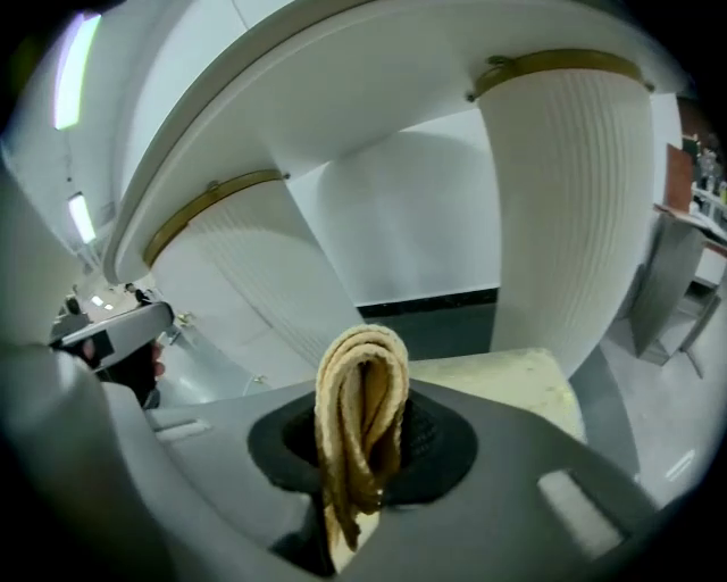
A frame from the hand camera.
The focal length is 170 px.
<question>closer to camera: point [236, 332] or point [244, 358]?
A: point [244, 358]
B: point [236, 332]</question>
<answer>B</answer>
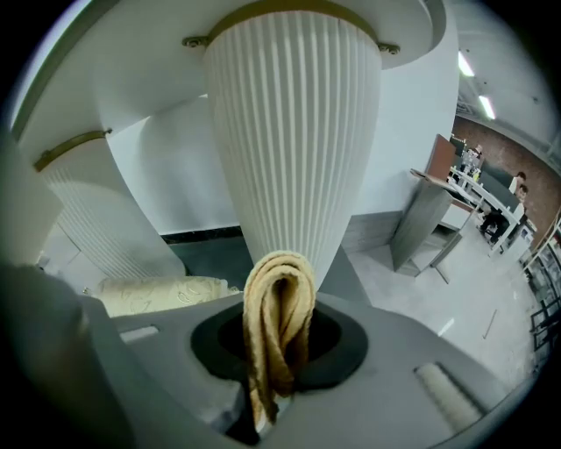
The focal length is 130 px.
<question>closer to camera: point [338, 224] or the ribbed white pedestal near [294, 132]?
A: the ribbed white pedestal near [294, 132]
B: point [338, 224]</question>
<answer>A</answer>
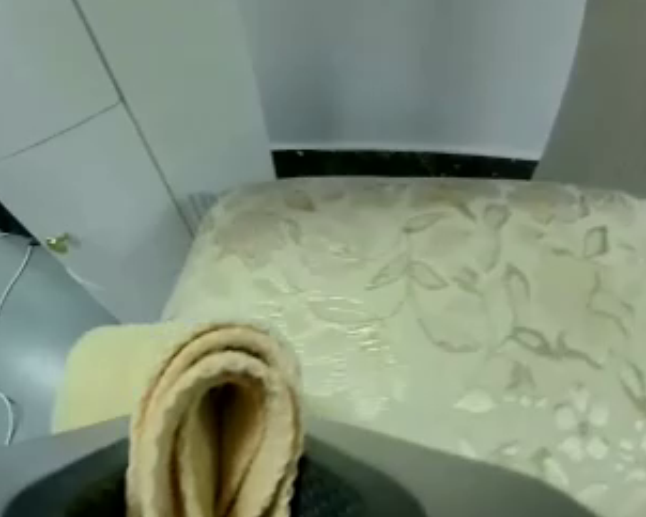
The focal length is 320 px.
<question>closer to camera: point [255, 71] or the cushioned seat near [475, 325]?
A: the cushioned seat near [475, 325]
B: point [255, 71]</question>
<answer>A</answer>
